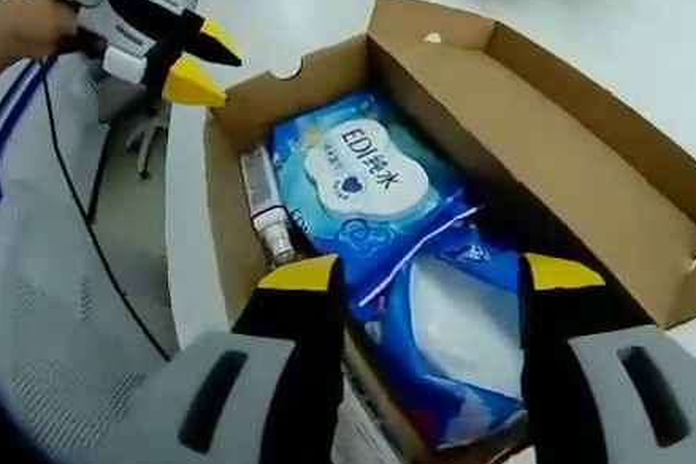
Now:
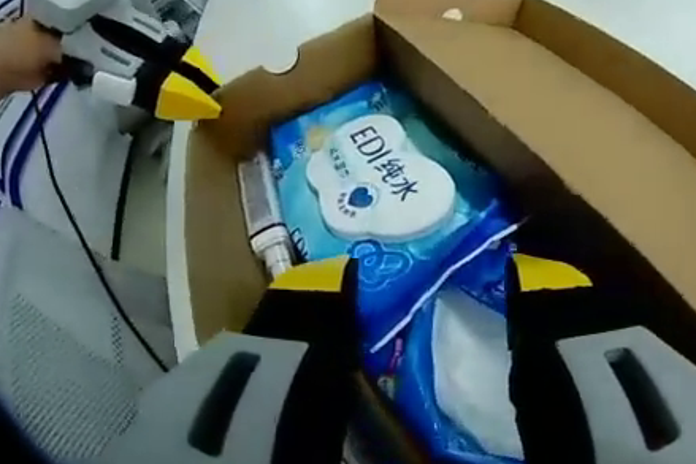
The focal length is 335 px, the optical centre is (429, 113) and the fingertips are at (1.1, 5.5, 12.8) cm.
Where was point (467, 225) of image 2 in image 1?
[437, 208]
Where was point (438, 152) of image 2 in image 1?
[416, 152]
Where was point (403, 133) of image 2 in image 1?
[387, 135]
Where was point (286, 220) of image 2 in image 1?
[285, 203]
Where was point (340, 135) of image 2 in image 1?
[333, 135]
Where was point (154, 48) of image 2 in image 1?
[171, 23]
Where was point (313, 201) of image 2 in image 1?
[310, 188]
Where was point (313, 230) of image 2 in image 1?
[311, 210]
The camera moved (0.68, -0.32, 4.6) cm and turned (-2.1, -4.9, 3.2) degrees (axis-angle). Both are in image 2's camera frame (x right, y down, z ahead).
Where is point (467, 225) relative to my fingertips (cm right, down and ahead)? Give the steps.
In image 1: (437, 208)
Lens distortion: small
Corrected for the turn = (437, 208) rotated by (2.1, 4.9, -3.2) degrees = (471, 194)
Parallax in y = 194 - 225 = -31 px
Pixels from centre = 194 - 113 = 81 px
Depth = (focal length × move down - pixels from centre × move ahead) / parallax = (335 × (-0.32) - 81 × 4.6) / (-31) = (-107.2 - 372.6) / (-31) = -479.8 / (-31) = 15.5 cm
Right of the camera ≈ 1.8 cm
Down from the camera ≈ 5.5 cm
From the fingertips = (right, down, depth) - fingertips = (1.8, 5.5, 15.5) - (1.1, 5.5, 12.8) = (0.7, 0.0, 2.7) cm
If I closed now, would that point be between the fingertips? no
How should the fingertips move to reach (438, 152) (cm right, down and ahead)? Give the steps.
In image 1: (416, 152)
Lens distortion: too large to triangulate
Estimated depth ≈ 19.6 cm
Right of the camera = (x - centre x) × depth / focal length = (438 - 429) × 19.6 / 335 = 0.5 cm
Down from the camera = (y - centre y) × depth / focal length = (152 - 113) × 19.6 / 335 = 2.3 cm
From the fingertips = (right, down, depth) - fingertips = (0.5, 2.3, 19.6) - (1.1, 5.5, 12.8) = (-0.6, -3.2, 6.8) cm
If I closed now, would that point be between the fingertips? no
